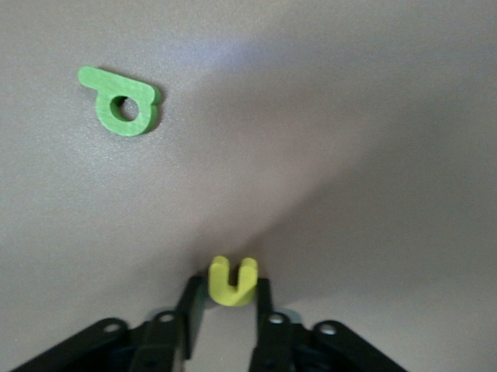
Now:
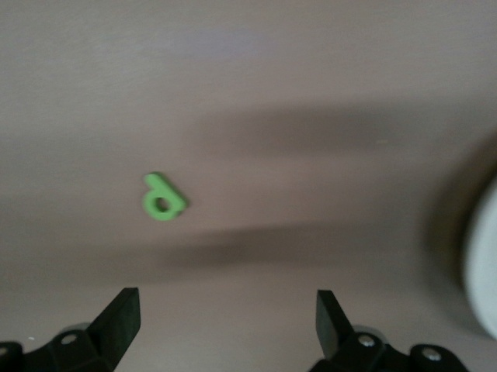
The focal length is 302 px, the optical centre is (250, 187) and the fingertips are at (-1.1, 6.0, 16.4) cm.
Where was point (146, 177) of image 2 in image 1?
[84, 71]
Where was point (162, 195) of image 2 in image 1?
[121, 93]
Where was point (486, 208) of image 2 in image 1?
out of view
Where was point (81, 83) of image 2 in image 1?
out of view
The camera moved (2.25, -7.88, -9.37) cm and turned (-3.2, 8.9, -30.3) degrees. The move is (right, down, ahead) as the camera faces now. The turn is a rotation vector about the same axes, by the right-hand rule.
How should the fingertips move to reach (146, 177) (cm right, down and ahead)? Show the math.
Match in image 1: (84, 71)
Lens distortion: small
Without the rotation = (84, 71) rotated by (3.2, -8.9, 30.3) degrees = (112, -49)
Disparity in y = -49 - 177 = -226 px
Pixels from centre = -49 - 187 = -236 px
Depth = (focal length × move down - pixels from centre × move ahead) / disparity = (302 × (-7.88) - (-236) × (-9.37)) / (-226) = (-2379.76 - 2211.32) / (-226) = -4591.08 / (-226) = 20.3 cm
Right of the camera = (x - centre x) × depth / focal length = (146 - 250) × 20.3 / 302 = -7.0 cm
Down from the camera = (y - centre y) × depth / focal length = (177 - 187) × 20.3 / 302 = -0.7 cm
Offset = (right, down, depth) - fingertips = (-7.0, -0.7, 20.3) - (-1.1, 6.0, 16.4) = (-5.9, -6.7, 3.9) cm
Would the fingertips close on that exact spot? no
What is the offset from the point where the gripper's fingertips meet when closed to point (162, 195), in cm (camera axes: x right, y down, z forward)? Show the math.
Match in image 1: (121, 93)
Lens distortion: small
Without the rotation = (121, 93) rotated by (3.2, -8.9, 30.3) degrees = (138, -3)
Disparity in y = -3 - 195 = -198 px
Pixels from centre = -3 - 187 = -190 px
Depth = (focal length × move down - pixels from centre × move ahead) / disparity = (302 × (-7.88) - (-190) × (-9.37)) / (-198) = (-2379.76 - 1780.3) / (-198) = -4160.06 / (-198) = 21.0 cm
Right of the camera = (x - centre x) × depth / focal length = (162 - 250) × 21.0 / 302 = -6.1 cm
Down from the camera = (y - centre y) × depth / focal length = (195 - 187) × 21.0 / 302 = 0.6 cm
Offset = (right, down, depth) - fingertips = (-6.1, 0.6, 21.0) - (-1.1, 6.0, 16.4) = (-5.0, -5.4, 4.6) cm
Would the fingertips close on that exact spot? no
